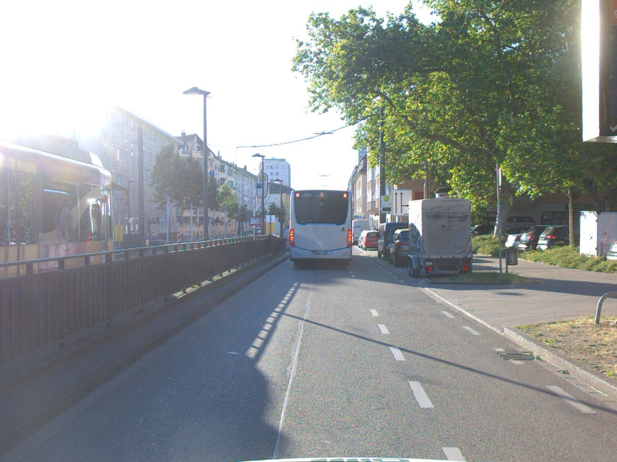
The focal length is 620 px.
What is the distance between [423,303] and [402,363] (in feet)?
20.9

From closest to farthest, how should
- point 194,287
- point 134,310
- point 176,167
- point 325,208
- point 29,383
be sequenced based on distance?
point 29,383
point 134,310
point 194,287
point 325,208
point 176,167

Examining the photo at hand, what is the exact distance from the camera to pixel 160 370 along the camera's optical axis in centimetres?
676

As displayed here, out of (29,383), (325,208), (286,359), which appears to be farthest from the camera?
(325,208)

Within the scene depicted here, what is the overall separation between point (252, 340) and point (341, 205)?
16110 mm

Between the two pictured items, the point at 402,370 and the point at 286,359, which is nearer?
the point at 402,370

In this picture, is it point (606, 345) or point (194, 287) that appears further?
point (194, 287)

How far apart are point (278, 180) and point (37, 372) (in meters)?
34.7

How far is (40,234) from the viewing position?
1190cm

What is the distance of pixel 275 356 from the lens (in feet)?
24.8

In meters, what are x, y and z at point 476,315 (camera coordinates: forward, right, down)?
(11.38, 3.09, 1.48)

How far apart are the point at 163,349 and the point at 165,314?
2.09 meters

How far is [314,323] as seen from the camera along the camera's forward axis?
33.5 ft

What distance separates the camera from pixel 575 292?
14.9m

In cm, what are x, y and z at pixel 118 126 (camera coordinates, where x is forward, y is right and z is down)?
(7163, -2163, -1140)

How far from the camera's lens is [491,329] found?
9.95 metres

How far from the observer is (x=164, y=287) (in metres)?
10.6

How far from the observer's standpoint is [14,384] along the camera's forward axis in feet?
17.3

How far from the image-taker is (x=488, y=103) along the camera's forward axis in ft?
110

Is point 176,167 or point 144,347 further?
point 176,167

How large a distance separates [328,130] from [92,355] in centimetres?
4392

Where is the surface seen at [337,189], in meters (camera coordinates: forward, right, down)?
(24.35, 1.15, -1.55)

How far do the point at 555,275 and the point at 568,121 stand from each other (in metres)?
9.48
